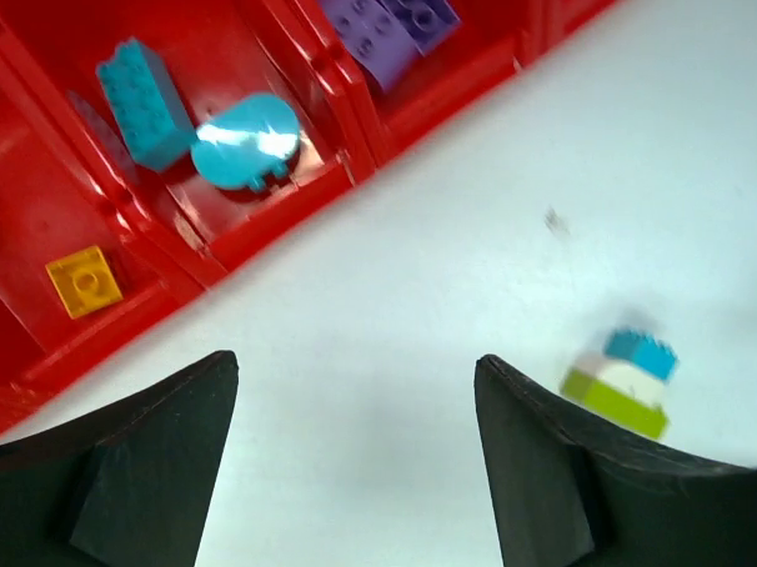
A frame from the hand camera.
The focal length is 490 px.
### Could you estimate how far the teal lego at <156, 128> is from the fingertips of the gripper?
7.2 inches.

### How far left/right must the TCP travel to sit in line with the yellow brick at <84, 281>?
6.2 inches left.

### The purple brick at <431, 21> — left of the gripper or not? Write 1 for yes and 0 for no.
0

### How far should the end effector advance along its axis to be level with the yellow brick at <84, 281>?
4.1 inches.

